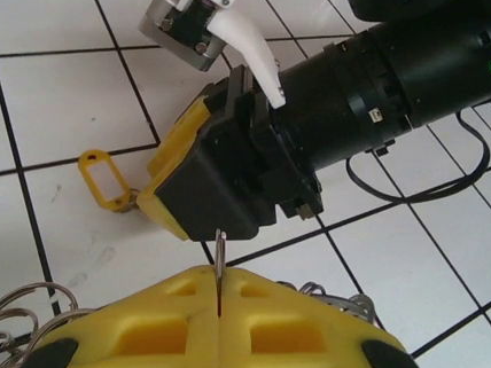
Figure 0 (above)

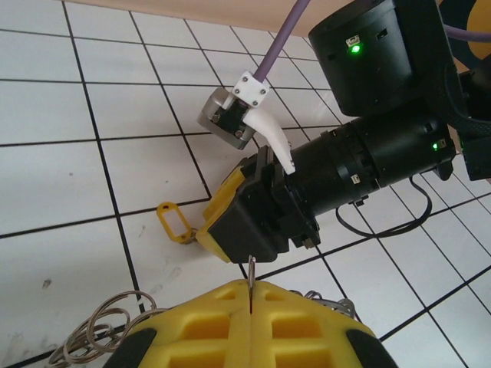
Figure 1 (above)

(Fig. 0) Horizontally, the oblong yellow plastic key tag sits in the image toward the left.
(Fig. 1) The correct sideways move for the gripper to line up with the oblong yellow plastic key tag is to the left.
